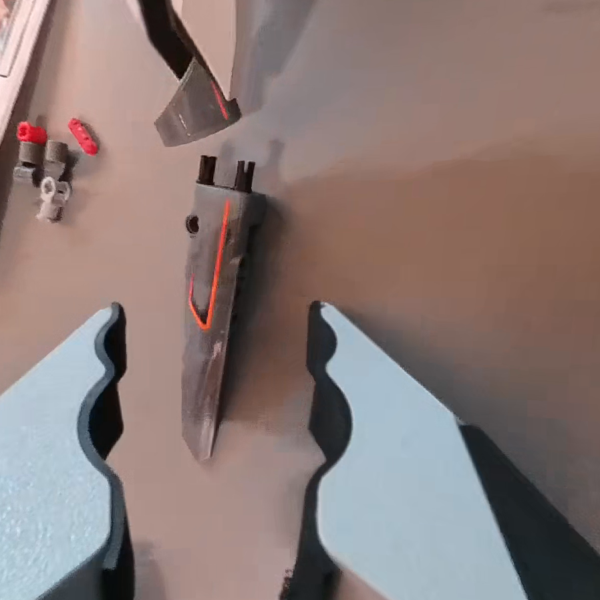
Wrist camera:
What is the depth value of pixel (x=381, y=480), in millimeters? About 81 millimeters.
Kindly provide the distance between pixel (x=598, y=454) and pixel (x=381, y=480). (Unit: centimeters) Somewhere around 7.7 centimeters.
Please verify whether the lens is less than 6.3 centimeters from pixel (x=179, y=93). no
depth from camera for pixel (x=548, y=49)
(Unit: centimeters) I'd estimate 14.3 centimeters.
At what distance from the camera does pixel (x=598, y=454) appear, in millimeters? Around 133 millimeters.
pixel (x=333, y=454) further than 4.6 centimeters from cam yes
